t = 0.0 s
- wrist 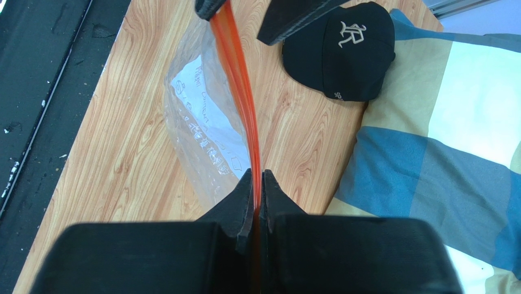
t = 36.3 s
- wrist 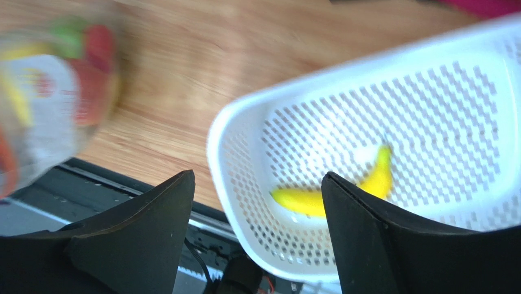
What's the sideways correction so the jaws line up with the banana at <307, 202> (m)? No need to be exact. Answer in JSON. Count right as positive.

{"right_m": 0.07}

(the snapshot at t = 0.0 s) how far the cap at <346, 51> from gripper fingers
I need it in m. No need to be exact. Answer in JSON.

{"answer_m": 0.37}

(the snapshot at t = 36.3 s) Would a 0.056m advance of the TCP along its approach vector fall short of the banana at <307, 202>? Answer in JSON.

{"answer": true}

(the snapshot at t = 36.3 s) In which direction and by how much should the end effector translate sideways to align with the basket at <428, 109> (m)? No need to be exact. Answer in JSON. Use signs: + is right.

{"right_m": 0.20}

